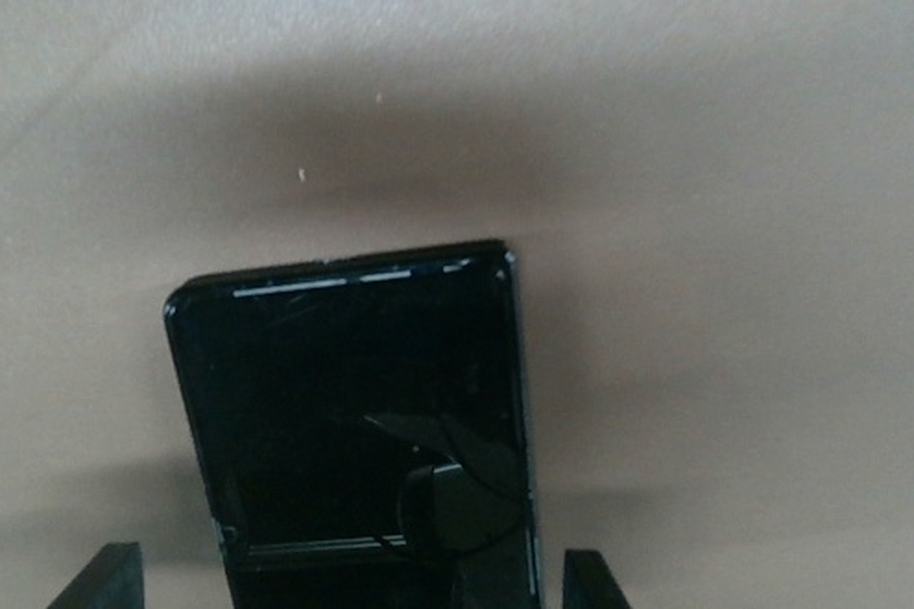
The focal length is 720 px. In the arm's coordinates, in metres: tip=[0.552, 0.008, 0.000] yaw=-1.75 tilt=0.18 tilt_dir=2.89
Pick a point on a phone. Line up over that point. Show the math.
Phone: pixel (366, 469)
Going straight down, the gripper lands at: (360, 565)
Gap right in the image ~ 0.003 m
Gap up in the image ~ 0.028 m
Image right, in the arm's axes = (cos(yaw), sin(yaw)) = (cos(-1.75), sin(-1.75)) = (-0.178, -0.984)
Image up, in the arm's axes = (-sin(yaw), cos(yaw)) = (0.984, -0.178)
Move = gap right * image right + gap up * image up = 0.003 * (-0.178, -0.984) + 0.028 * (0.984, -0.178) = (0.027, -0.008) m
Goal = tip + move = (0.552, 0.008) + (0.027, -0.008) = (0.579, 0.000) m
Length of the move = sqrt(0.027**2 + (-0.008)**2) = 0.028 m
Lined up to begin with (within 0.02 m)? 0.028 >= 0.02, so no
